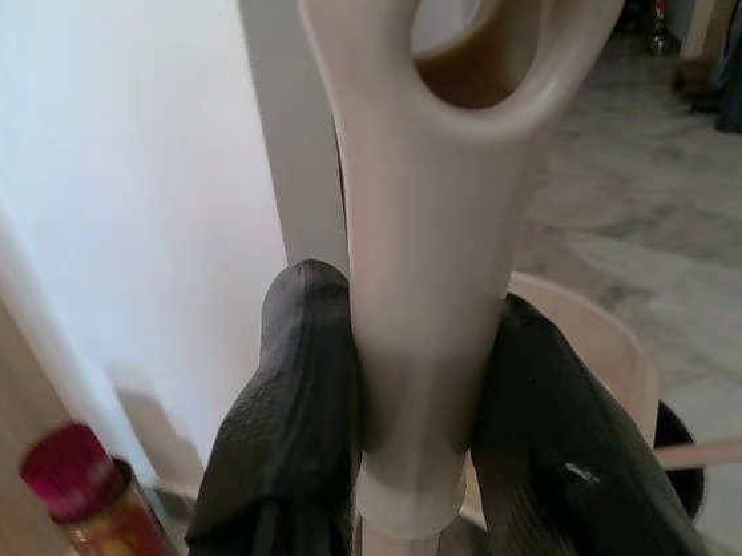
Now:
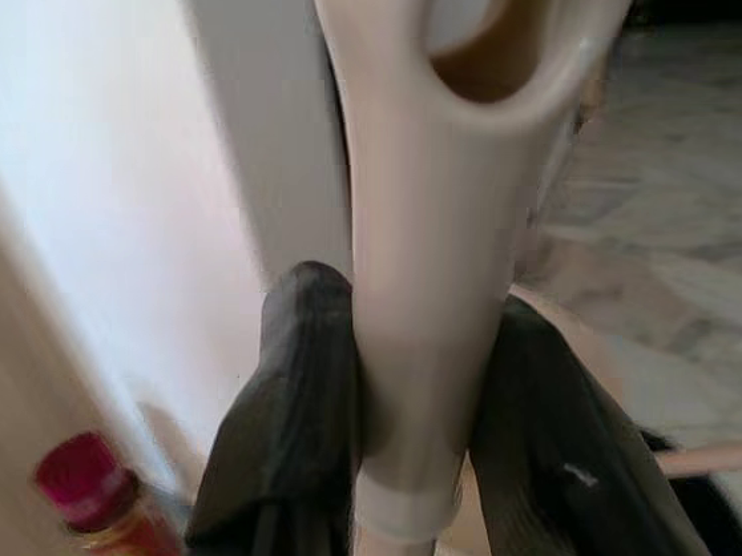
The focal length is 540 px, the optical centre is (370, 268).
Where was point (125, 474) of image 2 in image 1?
[115, 465]
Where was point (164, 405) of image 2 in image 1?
[148, 390]
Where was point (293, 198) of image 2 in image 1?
[303, 166]
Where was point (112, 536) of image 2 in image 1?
[99, 528]
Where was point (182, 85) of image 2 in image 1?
[215, 55]
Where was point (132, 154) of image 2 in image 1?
[147, 126]
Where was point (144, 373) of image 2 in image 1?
[127, 358]
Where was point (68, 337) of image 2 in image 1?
[36, 331]
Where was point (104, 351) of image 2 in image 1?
[80, 342]
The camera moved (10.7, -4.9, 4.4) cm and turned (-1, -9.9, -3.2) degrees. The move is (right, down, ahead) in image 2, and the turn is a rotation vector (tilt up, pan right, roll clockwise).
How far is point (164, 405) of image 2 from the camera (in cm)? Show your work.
Match in image 1: (148, 390)
Lens distortion: small
Without the rotation = (148, 390) rotated by (1, 9.9, 3.2) degrees = (246, 365)
Parallax in x = 246 - 164 = 82 px
Pixels from centre = 246 - 370 = -124 px
Depth = (focal length · move right - pixels from centre · move ahead) / parallax = (540 · 10.7 - (-124) · 4.4) / 82 = (5778 - (-545.6)) / 82 = 6323.6 / 82 = 77.1 cm
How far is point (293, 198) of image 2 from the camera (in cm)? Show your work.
Match in image 1: (303, 166)
Lens distortion: small
Without the rotation = (303, 166) rotated by (1, 9.9, 3.2) degrees = (403, 156)
Parallax in x = 403 - 293 = 110 px
Pixels from centre = 403 - 370 = 33 px
Depth = (focal length · move right - pixels from centre · move ahead) / parallax = (540 · 10.7 - 33 · 4.4) / 110 = (5778 - 145.2) / 110 = 5632.8 / 110 = 51.2 cm
